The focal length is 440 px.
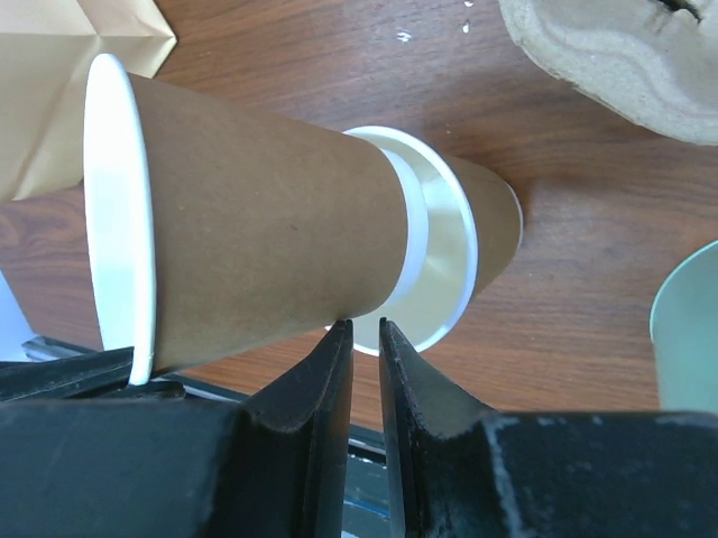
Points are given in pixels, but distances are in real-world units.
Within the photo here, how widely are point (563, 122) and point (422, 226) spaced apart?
104 millimetres

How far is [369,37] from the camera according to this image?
0.759 ft

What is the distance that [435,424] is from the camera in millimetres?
69

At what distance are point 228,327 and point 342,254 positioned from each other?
3.7cm

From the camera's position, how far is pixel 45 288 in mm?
547

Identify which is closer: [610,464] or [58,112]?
[610,464]

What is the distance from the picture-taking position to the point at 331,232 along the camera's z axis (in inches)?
4.70

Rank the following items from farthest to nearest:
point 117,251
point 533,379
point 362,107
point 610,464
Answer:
point 533,379, point 362,107, point 117,251, point 610,464

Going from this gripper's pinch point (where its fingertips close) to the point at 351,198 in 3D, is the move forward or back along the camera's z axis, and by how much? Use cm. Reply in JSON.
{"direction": "back", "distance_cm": 2.4}

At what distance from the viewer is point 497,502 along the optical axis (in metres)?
0.032

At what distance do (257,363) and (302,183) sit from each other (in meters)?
0.320

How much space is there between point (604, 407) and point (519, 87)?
0.617 feet

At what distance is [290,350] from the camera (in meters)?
0.372

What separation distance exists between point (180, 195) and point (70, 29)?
22.3 centimetres

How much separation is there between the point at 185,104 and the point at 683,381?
0.180 meters

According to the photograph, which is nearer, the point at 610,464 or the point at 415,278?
the point at 610,464

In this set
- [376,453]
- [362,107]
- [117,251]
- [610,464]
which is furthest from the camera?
[376,453]

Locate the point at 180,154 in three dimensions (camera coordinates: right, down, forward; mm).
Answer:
(-39, -25, 90)

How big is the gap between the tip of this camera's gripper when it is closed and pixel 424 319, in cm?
3.5

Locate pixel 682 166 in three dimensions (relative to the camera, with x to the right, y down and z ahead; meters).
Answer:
(0.139, -0.048, 0.192)

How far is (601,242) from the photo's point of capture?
221mm

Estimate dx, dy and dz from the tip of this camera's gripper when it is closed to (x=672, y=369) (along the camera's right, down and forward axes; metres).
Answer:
(0.121, 0.019, 0.021)

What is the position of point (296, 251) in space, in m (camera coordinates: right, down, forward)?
(-0.018, -0.006, 0.111)

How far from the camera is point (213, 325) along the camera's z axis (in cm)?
10.2

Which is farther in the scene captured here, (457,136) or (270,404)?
(457,136)

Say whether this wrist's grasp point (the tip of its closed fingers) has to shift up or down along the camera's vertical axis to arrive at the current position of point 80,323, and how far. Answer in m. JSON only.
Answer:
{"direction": "down", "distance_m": 0.041}

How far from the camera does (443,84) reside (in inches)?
8.83
